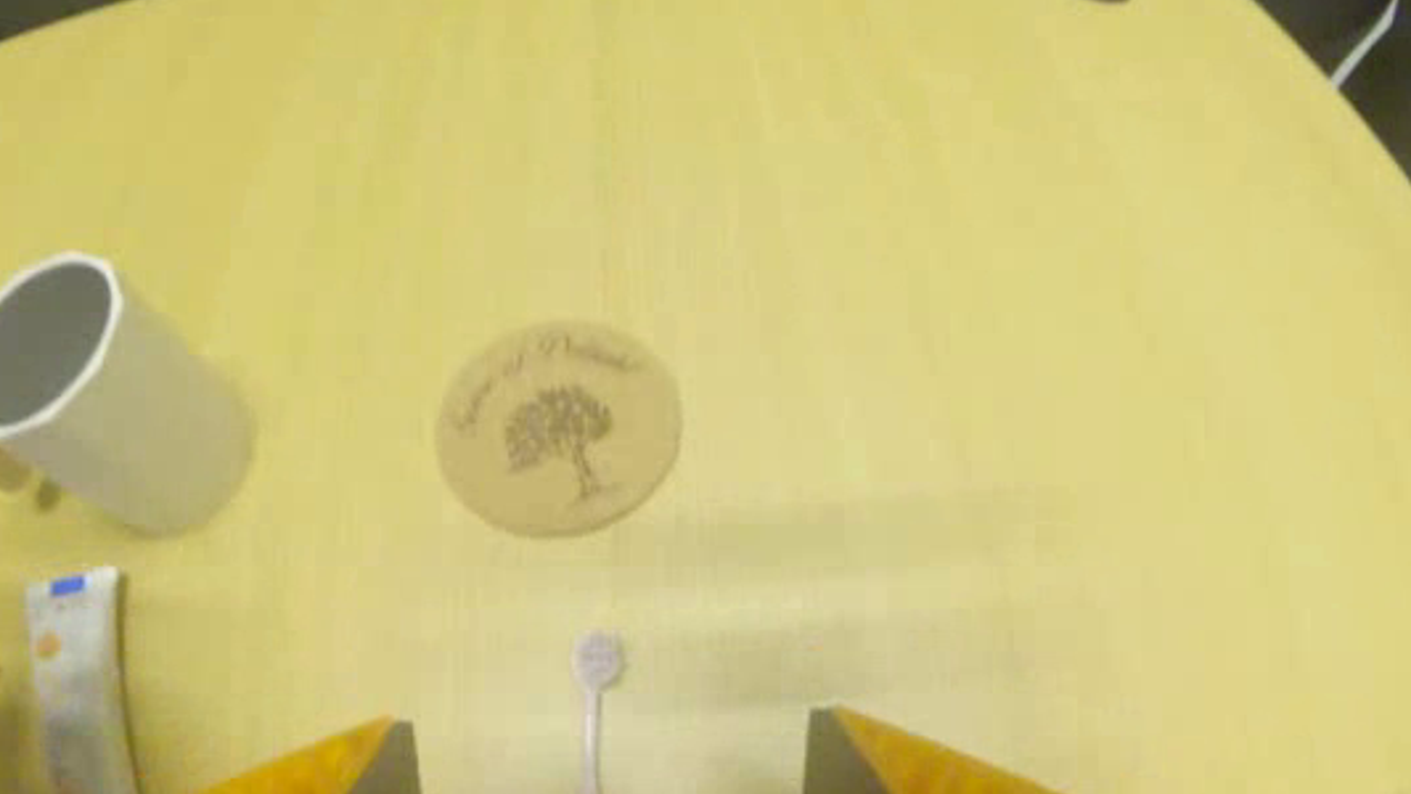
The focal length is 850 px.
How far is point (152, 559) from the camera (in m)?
0.272
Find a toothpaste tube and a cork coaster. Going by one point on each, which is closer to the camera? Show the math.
Toothpaste tube: pixel (64, 602), depth ≈ 25.7 cm
Cork coaster: pixel (559, 422), depth ≈ 28.6 cm
Compare the depths: 25.7 < 28.6
Closer to the camera: toothpaste tube
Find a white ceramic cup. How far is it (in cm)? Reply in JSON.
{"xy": [88, 382], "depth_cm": 20.9}
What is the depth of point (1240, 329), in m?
0.270
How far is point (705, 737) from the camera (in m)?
0.214
